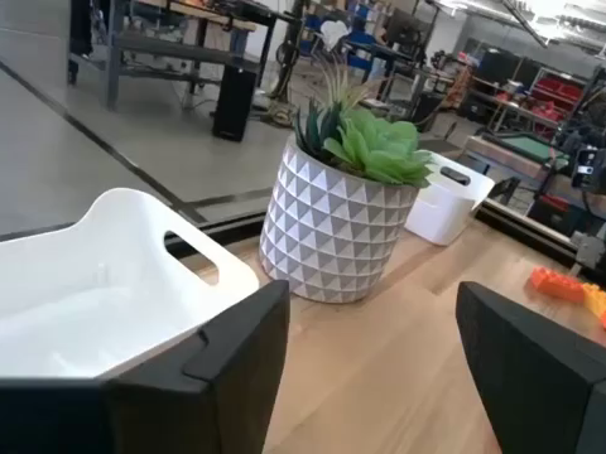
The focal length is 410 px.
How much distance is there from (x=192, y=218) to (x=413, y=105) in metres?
3.441

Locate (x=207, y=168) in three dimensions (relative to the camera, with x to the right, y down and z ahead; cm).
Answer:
(-66.0, -41.1, 295.7)

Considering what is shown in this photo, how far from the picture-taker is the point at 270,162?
343.2cm

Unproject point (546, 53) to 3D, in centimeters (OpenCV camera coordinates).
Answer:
(265.3, -190.0, 421.4)

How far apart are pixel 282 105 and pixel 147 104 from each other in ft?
5.514

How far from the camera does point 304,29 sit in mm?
4863

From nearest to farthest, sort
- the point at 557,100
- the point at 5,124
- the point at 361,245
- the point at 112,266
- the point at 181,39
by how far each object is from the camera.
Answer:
1. the point at 112,266
2. the point at 361,245
3. the point at 5,124
4. the point at 181,39
5. the point at 557,100

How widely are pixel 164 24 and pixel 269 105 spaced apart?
1.355m

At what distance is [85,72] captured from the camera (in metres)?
3.851

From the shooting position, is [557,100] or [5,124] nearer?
[5,124]

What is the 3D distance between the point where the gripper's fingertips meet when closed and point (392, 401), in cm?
22.1

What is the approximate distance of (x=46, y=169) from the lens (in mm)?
2315

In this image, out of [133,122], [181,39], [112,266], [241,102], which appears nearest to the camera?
[112,266]

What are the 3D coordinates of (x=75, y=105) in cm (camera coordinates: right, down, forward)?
(-170.5, -91.7, 325.3)

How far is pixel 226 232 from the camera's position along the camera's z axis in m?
0.421

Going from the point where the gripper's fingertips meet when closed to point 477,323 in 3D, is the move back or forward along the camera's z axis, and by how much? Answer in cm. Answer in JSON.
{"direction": "back", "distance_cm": 1.8}

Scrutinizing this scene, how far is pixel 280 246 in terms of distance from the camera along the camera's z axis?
37.1 cm

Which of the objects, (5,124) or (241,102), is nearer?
(5,124)

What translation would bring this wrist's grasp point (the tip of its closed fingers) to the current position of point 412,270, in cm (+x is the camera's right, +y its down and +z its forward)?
(11.0, 3.2, 37.3)

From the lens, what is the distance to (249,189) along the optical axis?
2829 mm

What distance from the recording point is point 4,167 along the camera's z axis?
2.209 metres

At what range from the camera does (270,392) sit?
89 millimetres

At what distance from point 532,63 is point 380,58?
1.686 metres

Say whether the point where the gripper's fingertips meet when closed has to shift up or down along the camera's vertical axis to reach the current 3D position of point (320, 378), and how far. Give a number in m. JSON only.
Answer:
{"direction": "down", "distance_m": 0.091}

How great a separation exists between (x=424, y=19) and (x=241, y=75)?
7.971 ft

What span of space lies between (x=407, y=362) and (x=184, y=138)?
3280 mm

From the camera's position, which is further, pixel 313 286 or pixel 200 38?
pixel 200 38
